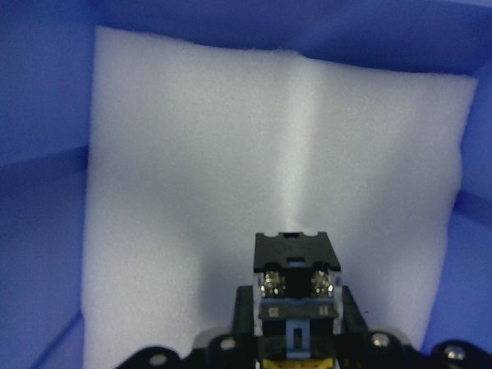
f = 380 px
Compared with the jaws, the blue bin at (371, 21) is off to the right.
From the lens, the blue bin is about 15 cm away.
To line up on the blue bin, the camera view shows the gripper should go up.
